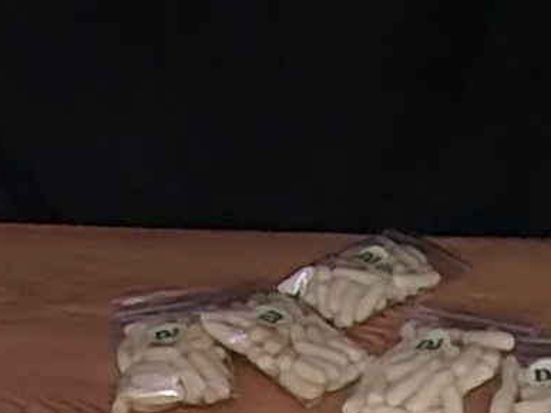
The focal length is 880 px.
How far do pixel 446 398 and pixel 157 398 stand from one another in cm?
19.4

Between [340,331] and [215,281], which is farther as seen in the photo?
[215,281]

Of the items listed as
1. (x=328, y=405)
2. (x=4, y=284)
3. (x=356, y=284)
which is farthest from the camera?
(x=4, y=284)

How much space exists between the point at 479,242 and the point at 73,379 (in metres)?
0.360

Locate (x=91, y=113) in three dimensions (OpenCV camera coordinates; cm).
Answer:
(-15.0, -7.6, 71.3)

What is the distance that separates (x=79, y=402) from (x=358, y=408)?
204 mm

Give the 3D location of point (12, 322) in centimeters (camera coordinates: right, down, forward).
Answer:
(-22.2, 9.8, 73.0)

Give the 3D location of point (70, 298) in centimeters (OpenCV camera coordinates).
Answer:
(-17.6, 7.9, 74.6)

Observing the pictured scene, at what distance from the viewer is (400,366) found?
23.78 inches

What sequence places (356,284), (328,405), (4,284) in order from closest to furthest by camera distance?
(328,405) → (356,284) → (4,284)

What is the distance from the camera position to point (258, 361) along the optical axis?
62.0 cm

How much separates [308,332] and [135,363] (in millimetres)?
126

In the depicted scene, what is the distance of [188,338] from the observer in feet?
2.088

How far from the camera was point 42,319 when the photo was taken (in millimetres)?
728

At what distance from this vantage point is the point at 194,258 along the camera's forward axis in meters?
0.781

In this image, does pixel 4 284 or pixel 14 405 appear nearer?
pixel 14 405

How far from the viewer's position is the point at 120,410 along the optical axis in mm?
598

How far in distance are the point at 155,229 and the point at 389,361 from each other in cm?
29.4

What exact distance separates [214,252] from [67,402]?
0.203 meters

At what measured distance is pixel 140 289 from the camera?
2.425 feet

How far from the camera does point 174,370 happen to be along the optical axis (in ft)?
1.992

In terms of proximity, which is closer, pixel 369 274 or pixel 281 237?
pixel 369 274

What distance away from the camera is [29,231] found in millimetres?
832
